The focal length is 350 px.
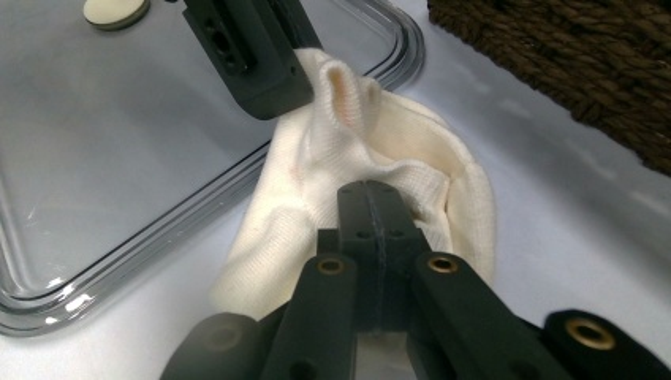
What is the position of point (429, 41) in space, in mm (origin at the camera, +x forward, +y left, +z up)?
(155, -43, 66)

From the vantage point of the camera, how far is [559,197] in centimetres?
11.7

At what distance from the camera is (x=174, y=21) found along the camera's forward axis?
0.18m

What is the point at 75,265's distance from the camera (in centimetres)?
12.6

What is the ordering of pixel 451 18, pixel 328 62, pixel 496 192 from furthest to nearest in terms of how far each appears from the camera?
pixel 451 18, pixel 496 192, pixel 328 62

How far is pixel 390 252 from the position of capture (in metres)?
0.07

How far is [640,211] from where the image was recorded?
11.2 cm

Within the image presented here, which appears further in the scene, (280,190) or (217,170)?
(217,170)

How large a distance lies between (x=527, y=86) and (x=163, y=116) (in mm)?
155

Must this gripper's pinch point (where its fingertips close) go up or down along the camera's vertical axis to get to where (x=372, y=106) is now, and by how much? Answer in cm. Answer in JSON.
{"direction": "up", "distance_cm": 3.0}

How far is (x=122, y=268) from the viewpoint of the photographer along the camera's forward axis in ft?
0.40

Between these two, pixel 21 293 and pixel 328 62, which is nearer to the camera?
pixel 328 62

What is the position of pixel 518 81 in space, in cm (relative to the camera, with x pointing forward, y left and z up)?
(13.9, -7.5, 4.4)

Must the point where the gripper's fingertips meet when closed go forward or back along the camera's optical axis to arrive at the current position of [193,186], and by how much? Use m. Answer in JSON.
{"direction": "forward", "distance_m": 0.023}

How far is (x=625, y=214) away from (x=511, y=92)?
5.9 centimetres

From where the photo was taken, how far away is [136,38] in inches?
7.05

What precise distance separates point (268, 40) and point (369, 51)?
0.244 feet

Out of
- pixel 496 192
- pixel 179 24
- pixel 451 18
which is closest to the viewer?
pixel 496 192

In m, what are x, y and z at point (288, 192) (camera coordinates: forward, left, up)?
(0.095, 0.013, -0.001)

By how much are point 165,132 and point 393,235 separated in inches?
4.76

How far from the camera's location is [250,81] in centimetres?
10.1

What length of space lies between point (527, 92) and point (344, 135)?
0.09m

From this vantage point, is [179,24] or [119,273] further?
[179,24]

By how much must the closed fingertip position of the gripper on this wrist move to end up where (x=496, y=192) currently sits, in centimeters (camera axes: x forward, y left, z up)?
(0.8, -4.8, 0.5)

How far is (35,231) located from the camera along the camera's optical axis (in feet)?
0.44

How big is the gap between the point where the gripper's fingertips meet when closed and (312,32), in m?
0.06
